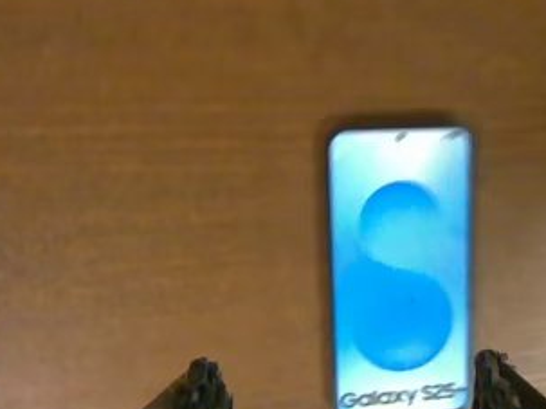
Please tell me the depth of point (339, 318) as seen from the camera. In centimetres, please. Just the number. 30.6
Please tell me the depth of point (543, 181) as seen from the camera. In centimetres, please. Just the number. 30.5
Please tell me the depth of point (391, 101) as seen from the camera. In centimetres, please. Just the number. 29.6
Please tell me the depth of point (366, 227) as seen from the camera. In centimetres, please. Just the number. 29.8
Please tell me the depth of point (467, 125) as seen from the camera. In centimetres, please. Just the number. 29.9
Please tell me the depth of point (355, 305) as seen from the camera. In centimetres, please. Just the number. 30.4
